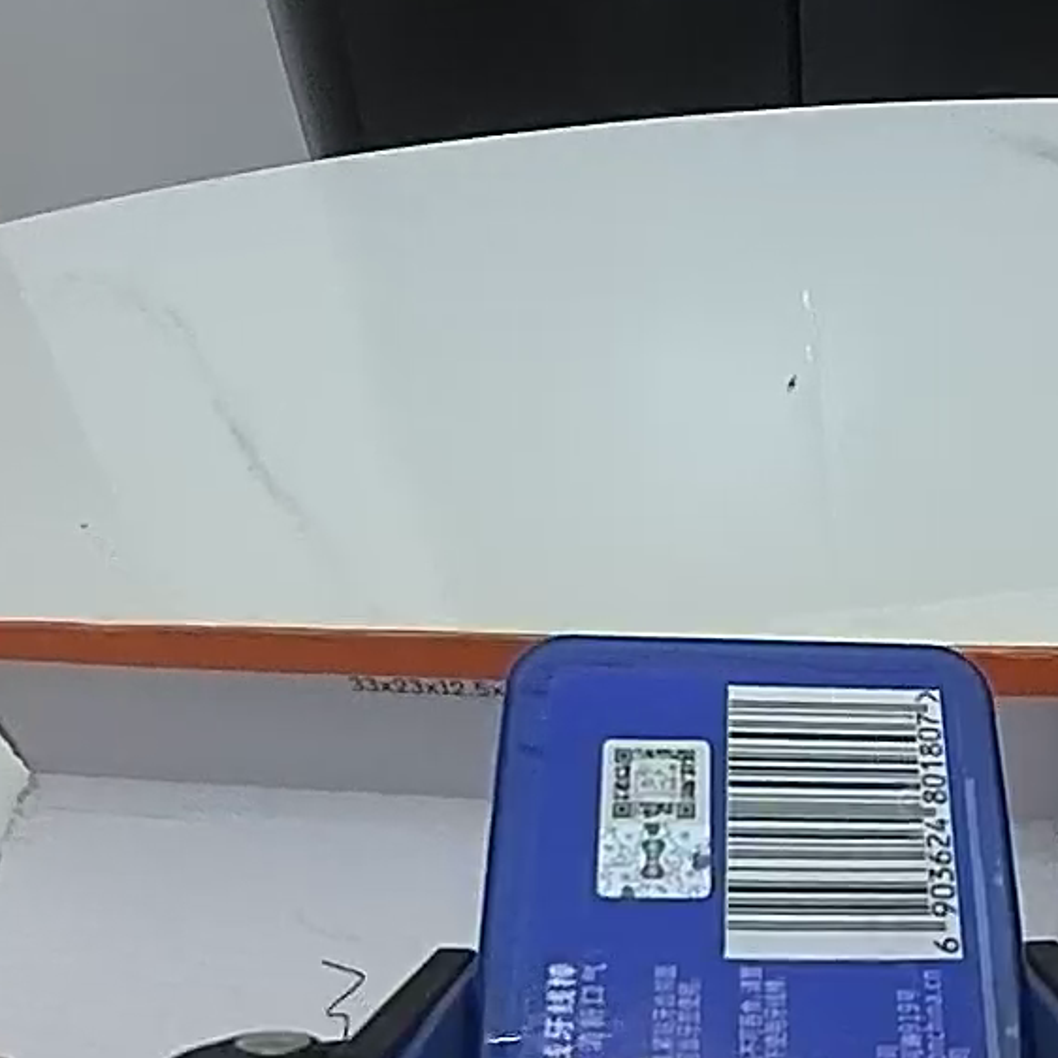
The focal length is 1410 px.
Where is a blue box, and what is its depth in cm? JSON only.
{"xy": [748, 979], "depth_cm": 12.5}
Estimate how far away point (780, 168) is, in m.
0.419
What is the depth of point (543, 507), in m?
0.332
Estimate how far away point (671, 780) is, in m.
0.139
